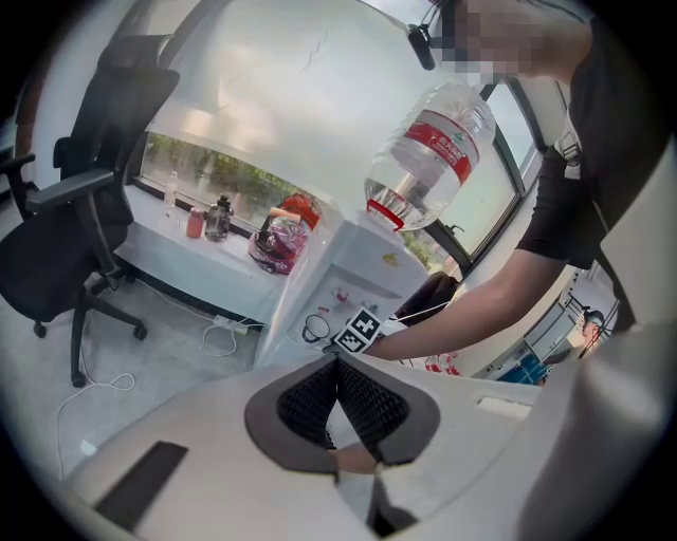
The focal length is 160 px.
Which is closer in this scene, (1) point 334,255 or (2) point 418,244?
(1) point 334,255

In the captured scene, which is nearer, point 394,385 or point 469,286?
point 394,385

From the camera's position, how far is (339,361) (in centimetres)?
9.7

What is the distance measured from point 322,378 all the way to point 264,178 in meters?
1.03

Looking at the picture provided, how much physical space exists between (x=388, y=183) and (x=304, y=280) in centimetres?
31.9

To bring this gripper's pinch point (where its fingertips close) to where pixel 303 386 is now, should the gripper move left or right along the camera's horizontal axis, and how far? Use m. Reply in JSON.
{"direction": "left", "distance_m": 0.024}

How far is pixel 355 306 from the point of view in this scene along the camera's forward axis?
18.53 inches

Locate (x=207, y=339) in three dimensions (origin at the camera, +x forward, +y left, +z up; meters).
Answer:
(0.657, 0.669, -0.354)

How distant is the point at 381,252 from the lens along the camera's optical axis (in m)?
0.35

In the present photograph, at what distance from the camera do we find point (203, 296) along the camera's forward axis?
696 mm

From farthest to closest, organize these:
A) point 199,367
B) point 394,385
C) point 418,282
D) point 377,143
point 377,143 > point 199,367 > point 418,282 > point 394,385

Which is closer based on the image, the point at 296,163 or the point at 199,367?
the point at 199,367

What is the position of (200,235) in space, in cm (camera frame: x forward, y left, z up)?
(64.1, 67.8, 18.1)

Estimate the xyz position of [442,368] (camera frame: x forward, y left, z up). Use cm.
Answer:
(69.5, -56.8, -52.4)

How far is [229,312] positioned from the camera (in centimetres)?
76.5

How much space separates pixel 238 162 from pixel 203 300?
31.53 inches

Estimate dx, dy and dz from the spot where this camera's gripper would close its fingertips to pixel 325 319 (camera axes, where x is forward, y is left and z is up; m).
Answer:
(0.381, 0.046, -0.099)

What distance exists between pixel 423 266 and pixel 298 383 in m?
0.42

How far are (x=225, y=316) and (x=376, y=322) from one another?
33.43 inches

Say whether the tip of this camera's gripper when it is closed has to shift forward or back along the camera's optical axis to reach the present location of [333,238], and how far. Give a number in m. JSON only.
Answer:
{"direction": "forward", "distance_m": 0.214}

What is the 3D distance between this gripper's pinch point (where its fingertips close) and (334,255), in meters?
0.25

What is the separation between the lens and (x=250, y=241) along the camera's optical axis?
2.419ft

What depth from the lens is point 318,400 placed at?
0.08m

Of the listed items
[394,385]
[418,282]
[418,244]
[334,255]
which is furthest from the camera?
[418,244]

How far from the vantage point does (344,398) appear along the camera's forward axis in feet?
0.29

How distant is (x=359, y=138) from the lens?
0.70 m

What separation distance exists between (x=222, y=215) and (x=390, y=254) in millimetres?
763
